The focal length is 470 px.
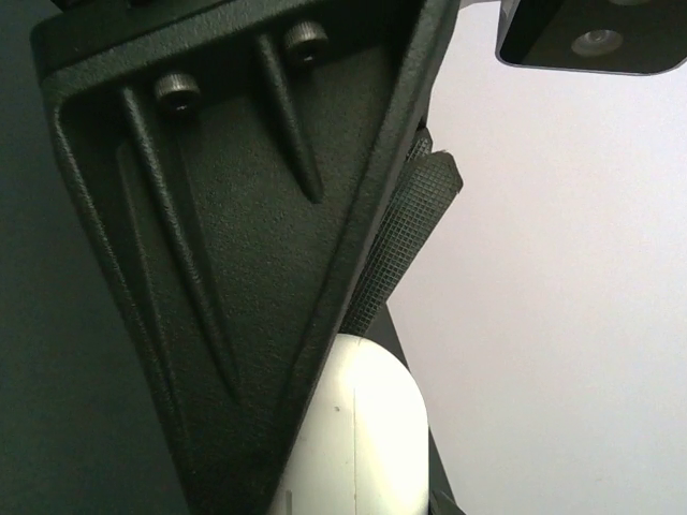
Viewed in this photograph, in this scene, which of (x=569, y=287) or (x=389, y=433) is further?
(x=569, y=287)

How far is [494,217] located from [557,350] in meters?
0.206

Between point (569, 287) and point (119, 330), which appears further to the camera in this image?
point (569, 287)

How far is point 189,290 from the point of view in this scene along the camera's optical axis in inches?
2.92

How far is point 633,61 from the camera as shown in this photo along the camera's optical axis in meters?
0.107

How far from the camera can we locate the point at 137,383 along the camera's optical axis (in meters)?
0.385

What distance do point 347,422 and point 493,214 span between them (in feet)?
2.139

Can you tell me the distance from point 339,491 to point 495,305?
62.9cm

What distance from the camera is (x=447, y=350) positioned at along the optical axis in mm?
713

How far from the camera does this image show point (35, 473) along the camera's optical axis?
0.302 meters

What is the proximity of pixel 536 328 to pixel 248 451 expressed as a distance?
2.068 feet

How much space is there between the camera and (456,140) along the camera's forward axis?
0.751 meters

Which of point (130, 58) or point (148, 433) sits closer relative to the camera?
point (130, 58)

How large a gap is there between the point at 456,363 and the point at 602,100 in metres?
0.414

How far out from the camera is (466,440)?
0.677 m

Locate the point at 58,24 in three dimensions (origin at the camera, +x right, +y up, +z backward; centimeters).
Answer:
(-4.3, 3.5, -6.8)

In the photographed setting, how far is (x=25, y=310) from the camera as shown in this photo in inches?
13.53

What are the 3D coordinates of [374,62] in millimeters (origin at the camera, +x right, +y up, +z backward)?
(5, 31, -75)

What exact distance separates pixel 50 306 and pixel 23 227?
0.071 m

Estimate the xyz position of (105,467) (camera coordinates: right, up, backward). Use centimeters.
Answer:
(-17.7, -15.6, -33.7)

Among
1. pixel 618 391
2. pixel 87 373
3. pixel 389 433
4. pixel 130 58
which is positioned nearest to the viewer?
pixel 130 58

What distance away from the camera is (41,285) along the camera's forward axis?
0.361 meters

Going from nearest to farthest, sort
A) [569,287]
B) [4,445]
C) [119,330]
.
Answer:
[4,445] → [119,330] → [569,287]
